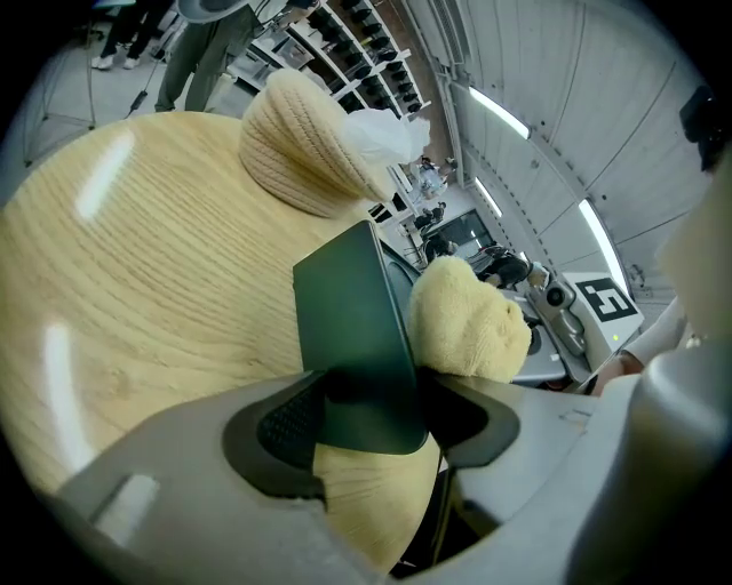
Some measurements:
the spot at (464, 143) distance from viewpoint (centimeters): 342.6
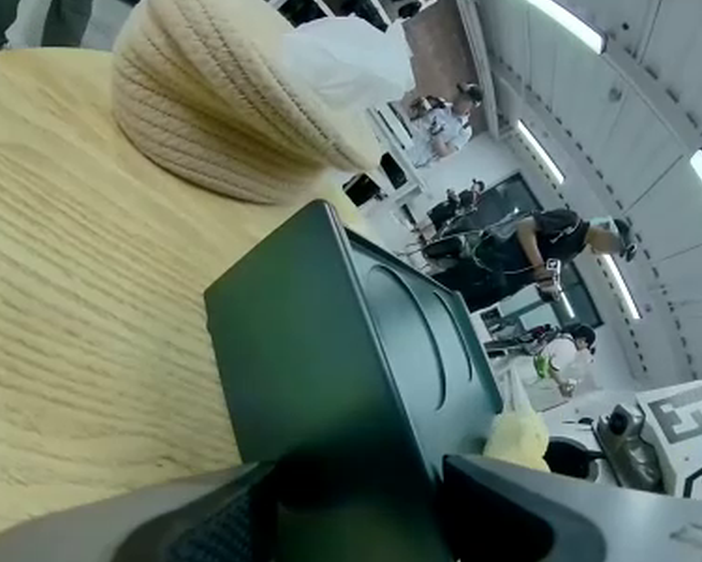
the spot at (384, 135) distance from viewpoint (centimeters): 163.5
